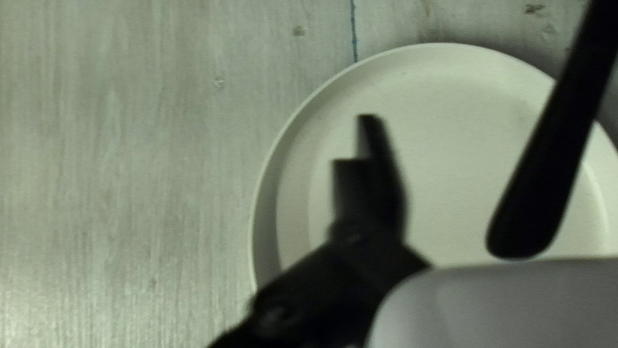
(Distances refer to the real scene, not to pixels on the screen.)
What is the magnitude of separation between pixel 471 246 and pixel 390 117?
100 mm

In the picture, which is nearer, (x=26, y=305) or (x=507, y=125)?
(x=26, y=305)

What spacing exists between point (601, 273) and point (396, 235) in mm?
41

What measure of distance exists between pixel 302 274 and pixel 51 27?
1.053 feet

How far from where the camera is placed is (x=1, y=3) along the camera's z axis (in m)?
0.35

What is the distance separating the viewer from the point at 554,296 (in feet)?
0.26

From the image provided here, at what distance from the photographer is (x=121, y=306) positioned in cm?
34.8

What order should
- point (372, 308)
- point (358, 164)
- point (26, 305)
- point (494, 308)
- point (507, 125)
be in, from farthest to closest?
point (507, 125) > point (26, 305) > point (358, 164) > point (372, 308) > point (494, 308)

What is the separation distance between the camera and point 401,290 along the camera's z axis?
0.279ft

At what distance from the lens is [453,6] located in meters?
0.38

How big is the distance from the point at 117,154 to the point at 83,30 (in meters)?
0.09

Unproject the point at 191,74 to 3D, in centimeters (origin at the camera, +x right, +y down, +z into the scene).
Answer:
(-7.9, -6.7, 36.2)

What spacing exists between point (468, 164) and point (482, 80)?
0.06m

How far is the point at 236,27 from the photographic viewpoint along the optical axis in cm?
36.7

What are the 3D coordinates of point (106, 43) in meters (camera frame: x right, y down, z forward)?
(-0.135, -0.088, 0.359)

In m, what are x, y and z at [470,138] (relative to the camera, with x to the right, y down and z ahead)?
(0.109, -0.024, 0.367)

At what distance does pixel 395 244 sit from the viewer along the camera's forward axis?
4.33 inches

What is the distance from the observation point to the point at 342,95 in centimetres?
36.0

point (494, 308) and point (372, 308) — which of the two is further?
point (372, 308)

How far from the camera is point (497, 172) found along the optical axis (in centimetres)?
36.7

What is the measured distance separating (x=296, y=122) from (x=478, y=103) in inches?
5.00

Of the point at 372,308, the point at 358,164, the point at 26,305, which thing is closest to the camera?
the point at 372,308
